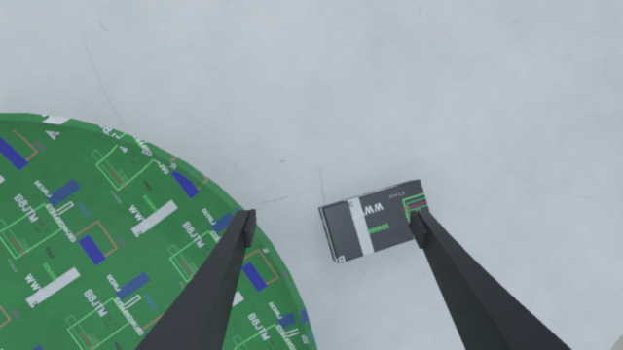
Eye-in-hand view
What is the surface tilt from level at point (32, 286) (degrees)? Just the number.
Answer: 0
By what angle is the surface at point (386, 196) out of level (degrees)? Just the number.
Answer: 1
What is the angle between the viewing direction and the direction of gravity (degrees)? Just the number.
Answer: 9
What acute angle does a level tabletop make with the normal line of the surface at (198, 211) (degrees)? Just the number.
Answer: 60
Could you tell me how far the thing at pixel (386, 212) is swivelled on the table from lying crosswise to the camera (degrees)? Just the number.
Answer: 16
